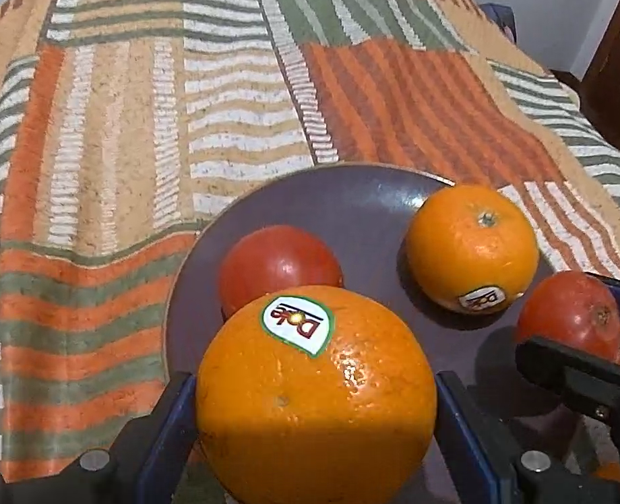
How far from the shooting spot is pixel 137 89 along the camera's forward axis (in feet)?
0.86

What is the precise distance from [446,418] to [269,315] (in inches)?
2.10

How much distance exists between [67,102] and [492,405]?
1.025 ft

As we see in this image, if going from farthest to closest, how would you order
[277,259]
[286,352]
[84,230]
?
[84,230] > [277,259] > [286,352]

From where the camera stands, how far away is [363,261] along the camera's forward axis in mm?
200

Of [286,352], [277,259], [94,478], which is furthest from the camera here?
[277,259]

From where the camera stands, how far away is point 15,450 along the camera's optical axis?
124 millimetres

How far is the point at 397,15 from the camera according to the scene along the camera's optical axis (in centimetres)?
37.5

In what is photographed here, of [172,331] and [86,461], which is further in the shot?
[172,331]

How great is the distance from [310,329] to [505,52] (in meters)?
0.48

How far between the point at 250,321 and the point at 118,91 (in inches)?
9.32

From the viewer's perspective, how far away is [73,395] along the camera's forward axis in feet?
0.51

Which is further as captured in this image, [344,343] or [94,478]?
[344,343]

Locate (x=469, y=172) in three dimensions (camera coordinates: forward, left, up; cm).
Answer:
(25.6, -10.5, 5.3)

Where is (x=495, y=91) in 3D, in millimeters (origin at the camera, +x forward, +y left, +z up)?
(339, -172, 151)

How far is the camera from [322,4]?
0.36 meters

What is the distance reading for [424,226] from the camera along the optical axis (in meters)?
0.18

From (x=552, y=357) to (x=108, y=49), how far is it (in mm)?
343

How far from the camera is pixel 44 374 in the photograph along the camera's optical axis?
0.15 m

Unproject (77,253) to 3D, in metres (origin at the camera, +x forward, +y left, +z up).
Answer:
(0.194, 0.122, 0.000)

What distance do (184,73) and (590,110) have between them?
2.20 meters

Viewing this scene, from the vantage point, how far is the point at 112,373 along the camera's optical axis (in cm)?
16.1
